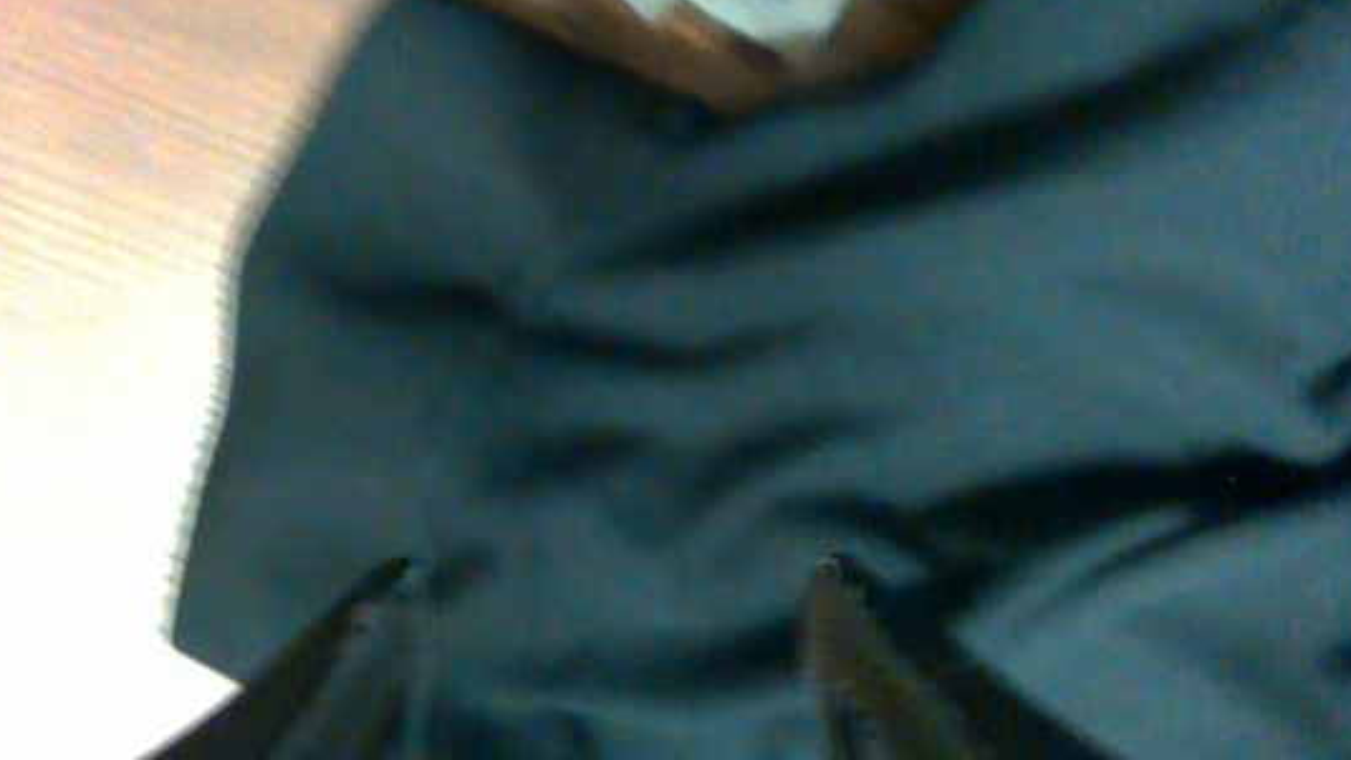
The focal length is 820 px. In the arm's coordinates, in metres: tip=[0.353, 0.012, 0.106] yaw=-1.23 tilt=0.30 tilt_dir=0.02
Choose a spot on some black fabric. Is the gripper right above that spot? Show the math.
Black fabric: pixel (819, 306)
Where the gripper would land: (570, 359)
Offset right in the image ≈ 0.064 m
Offset up in the image ≈ 0.014 m
Image right, in the arm's axes = (cos(yaw), sin(yaw)) = (cos(-1.23), sin(-1.23)) = (0.334, -0.942)
Image up, in the arm's axes = (-sin(yaw), cos(yaw)) = (0.942, 0.334)
Move = offset right · image right + offset up · image up = 0.064 · (0.334, -0.942) + 0.014 · (0.942, 0.334) = (0.035, -0.056) m
Goal = tip + move = (0.353, 0.012) + (0.035, -0.056) = (0.388, -0.044) m
Length of the move = √(0.035² + (-0.056)²) = 0.066 m
Lined up (within 0.02 m)? 0.066 ≥ 0.02, so no
